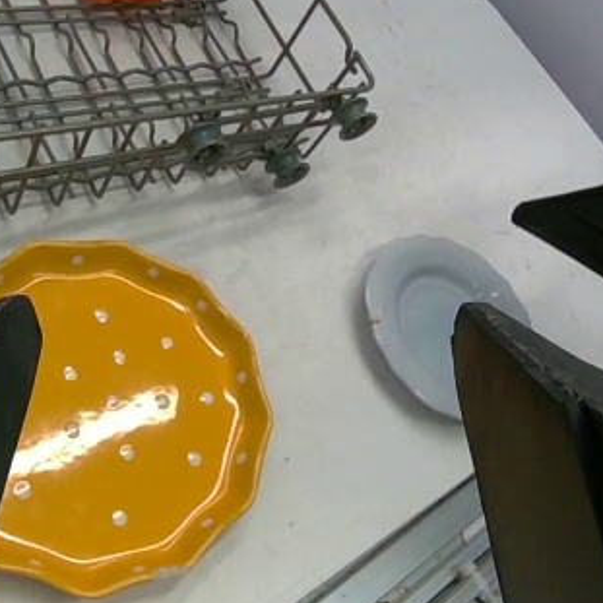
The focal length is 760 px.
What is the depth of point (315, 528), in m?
0.445
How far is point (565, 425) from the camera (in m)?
0.092
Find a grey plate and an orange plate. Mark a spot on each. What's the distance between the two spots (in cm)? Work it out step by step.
Grey plate: at (423, 278), depth ≈ 57.7 cm
Orange plate: at (148, 423), depth ≈ 42.5 cm
Gap in the image plane ≈ 19.8 cm
Depth gap = 57.7 - 42.5 = 15.2 cm
Total distance = √(gap in the image plane² + depth gap²) = √(19.8² + 15.2²) = 25.0 cm
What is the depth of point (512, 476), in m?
0.112
